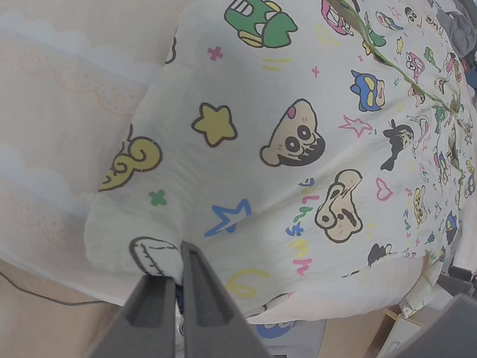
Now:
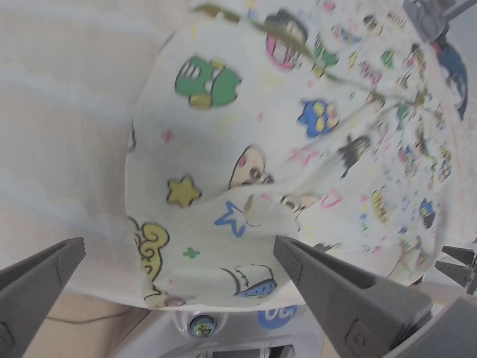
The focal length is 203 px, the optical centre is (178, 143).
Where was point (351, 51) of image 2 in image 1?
[397, 36]
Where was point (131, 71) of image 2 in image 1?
[171, 2]
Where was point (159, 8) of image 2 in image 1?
out of view
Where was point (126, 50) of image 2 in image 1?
out of view
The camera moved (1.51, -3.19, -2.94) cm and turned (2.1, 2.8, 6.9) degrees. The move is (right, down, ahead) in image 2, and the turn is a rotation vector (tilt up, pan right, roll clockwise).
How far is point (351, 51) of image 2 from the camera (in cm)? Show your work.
Same point in image 1: (397, 36)
Lens distortion: too large to triangulate
Estimated depth ≈ 20.2 cm
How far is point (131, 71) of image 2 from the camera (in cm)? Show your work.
Same point in image 1: (171, 2)
Lens distortion: too large to triangulate
Estimated depth ≈ 15.0 cm
